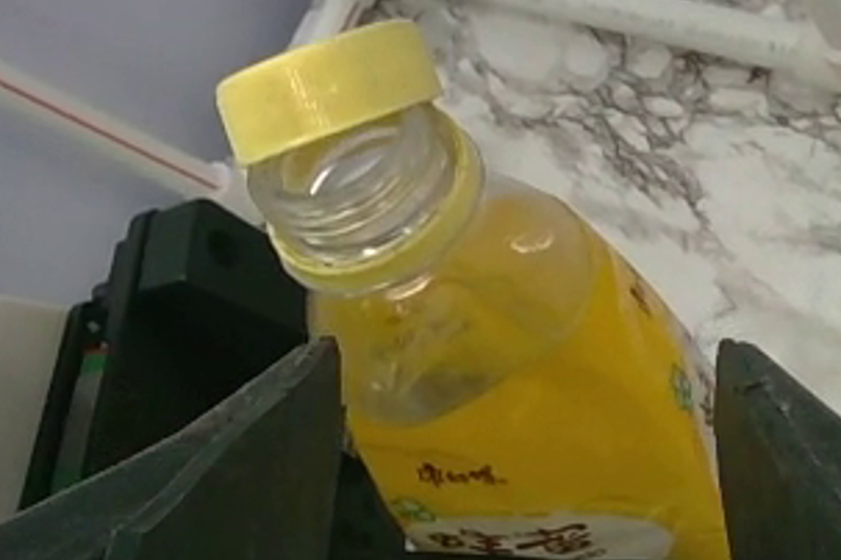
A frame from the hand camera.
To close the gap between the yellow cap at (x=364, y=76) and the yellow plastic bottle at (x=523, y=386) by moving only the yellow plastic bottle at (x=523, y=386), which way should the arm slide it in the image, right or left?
left
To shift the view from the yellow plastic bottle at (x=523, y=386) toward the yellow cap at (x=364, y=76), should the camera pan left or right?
left
